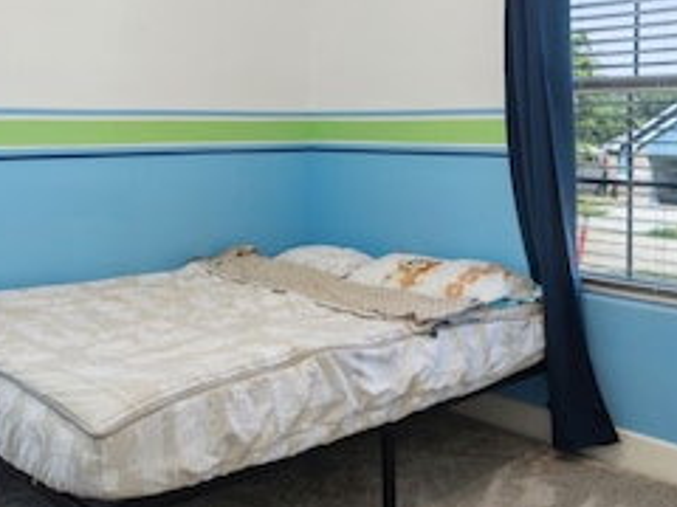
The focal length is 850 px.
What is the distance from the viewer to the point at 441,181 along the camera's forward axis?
3402mm

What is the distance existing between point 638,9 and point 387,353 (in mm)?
1425

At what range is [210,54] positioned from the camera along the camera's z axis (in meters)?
3.49

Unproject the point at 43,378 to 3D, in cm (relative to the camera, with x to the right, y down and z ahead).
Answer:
(-70, 29, 202)

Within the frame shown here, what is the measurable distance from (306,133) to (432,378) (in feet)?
5.51

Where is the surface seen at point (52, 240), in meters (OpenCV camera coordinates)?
(-1.05, -0.05, 3.05)

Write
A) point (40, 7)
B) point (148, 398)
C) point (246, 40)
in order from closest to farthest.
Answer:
point (148, 398), point (40, 7), point (246, 40)

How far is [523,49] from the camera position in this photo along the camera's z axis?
2891mm

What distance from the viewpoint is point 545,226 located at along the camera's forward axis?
2.94 m

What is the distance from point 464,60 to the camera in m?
3.27

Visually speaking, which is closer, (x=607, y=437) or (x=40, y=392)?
(x=40, y=392)

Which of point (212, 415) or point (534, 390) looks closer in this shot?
point (212, 415)

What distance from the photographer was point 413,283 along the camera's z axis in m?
3.06

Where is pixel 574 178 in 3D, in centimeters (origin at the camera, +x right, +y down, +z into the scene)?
(78, -26, 292)

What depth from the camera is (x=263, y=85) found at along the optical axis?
3.72 metres

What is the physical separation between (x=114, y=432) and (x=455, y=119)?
2.00 meters

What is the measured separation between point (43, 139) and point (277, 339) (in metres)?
1.25

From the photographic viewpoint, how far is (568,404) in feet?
9.77

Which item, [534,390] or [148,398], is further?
[534,390]

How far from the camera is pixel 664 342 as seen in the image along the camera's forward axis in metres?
2.87

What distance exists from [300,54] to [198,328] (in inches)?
70.0

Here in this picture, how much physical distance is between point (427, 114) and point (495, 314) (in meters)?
0.97

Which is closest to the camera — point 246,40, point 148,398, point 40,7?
point 148,398
